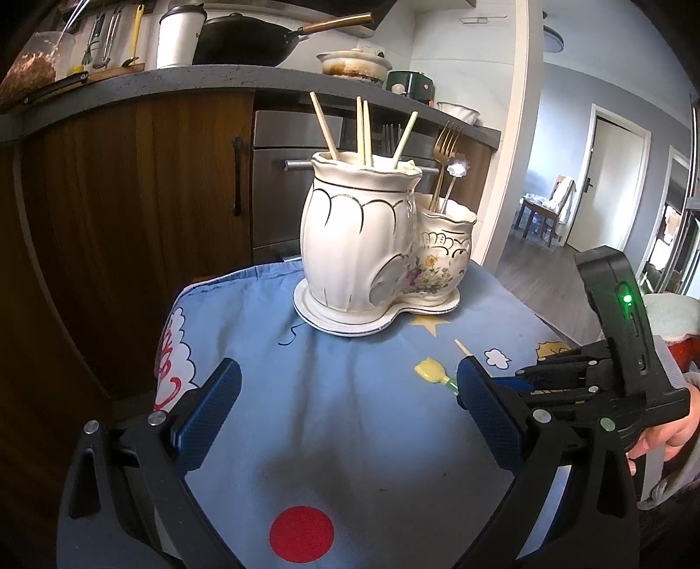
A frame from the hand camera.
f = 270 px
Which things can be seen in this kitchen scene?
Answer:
There is a white ceramic utensil holder with chopsticks and a fork, a blue patterned cloth, a counter with a wok and a white cup, wooden cabinets, and a gripper held by a hand.
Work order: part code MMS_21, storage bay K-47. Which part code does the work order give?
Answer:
MMS_21
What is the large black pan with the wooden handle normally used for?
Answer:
Cooking
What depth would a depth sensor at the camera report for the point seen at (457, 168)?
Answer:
Roughly 271 millimeters.
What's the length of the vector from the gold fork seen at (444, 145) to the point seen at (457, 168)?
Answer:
Somewhere around 40 millimeters.
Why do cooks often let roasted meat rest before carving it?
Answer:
Resting helps the meat keep more of its juices when it is cut.
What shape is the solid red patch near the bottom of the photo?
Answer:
Circle
